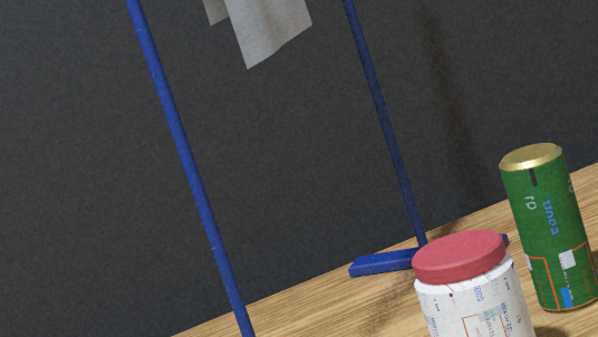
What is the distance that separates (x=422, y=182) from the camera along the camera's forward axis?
1559mm

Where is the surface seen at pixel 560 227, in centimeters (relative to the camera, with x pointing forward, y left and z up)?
(115.4, -21.2, -4.7)

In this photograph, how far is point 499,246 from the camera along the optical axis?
3.420 ft

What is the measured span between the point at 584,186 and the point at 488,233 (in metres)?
0.43

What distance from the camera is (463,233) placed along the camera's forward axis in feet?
3.56

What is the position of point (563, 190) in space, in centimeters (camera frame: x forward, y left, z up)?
(115.2, -21.4, -1.8)

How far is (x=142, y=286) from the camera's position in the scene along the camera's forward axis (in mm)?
1486

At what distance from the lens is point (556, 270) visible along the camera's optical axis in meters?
1.16

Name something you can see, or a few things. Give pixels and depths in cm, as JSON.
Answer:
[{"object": "jar", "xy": [478, 317], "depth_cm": 103.5}, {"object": "can", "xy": [550, 227], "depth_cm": 115.3}]

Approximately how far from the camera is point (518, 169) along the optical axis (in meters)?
1.15

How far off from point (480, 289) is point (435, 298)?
0.03 metres

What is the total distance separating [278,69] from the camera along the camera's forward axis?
4.894 ft

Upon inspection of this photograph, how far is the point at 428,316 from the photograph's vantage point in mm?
1057

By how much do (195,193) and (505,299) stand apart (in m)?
0.24
